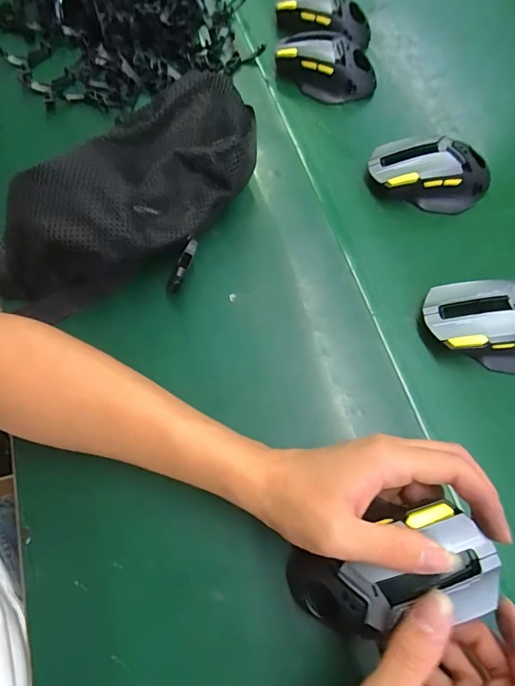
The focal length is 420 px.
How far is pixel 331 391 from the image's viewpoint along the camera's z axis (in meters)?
0.330

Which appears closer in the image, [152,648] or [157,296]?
[152,648]

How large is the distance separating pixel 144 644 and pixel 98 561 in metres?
0.060

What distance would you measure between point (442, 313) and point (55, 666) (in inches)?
14.46

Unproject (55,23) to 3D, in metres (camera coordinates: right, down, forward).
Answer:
(-0.230, -0.364, 0.477)

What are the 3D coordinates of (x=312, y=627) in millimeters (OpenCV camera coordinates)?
(36, 184, 272)

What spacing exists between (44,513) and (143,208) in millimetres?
235

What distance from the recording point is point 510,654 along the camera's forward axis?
22.3cm

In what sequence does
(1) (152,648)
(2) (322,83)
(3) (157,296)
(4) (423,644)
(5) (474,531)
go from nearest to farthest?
(4) (423,644) < (5) (474,531) < (1) (152,648) < (3) (157,296) < (2) (322,83)

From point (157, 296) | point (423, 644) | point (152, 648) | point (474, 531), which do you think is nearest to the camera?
point (423, 644)

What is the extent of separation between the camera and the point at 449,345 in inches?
12.97

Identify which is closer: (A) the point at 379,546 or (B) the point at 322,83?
(A) the point at 379,546

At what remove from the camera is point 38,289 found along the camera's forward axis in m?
0.344

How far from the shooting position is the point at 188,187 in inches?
13.82

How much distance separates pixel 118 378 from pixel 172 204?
0.504 ft

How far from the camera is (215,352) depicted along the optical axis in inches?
13.79

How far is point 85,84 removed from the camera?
1.465ft

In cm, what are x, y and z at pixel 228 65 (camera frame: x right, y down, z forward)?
(-3.2, -30.7, 46.3)

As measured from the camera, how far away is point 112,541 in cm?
29.0

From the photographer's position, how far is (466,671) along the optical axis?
0.798 ft

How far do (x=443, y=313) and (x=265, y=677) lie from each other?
28.6cm

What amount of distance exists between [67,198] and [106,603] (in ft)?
0.934

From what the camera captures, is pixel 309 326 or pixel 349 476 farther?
pixel 309 326
